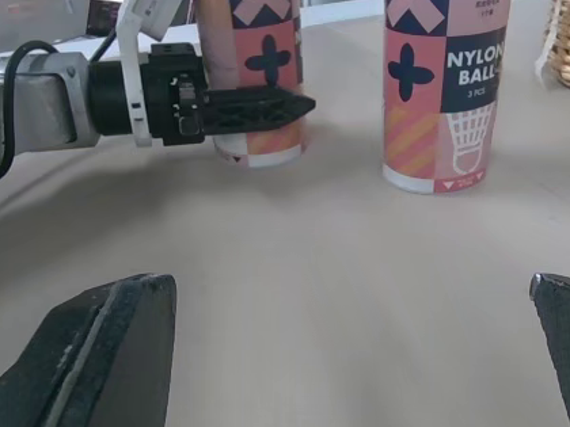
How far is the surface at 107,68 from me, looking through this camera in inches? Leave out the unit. 13.2
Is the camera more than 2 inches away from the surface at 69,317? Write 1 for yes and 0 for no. 1
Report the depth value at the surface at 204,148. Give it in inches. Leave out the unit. 15.5
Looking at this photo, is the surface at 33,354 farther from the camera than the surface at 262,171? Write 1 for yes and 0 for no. 0
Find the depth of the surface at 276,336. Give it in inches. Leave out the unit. 8.9
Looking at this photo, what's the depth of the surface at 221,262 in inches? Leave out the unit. 10.8
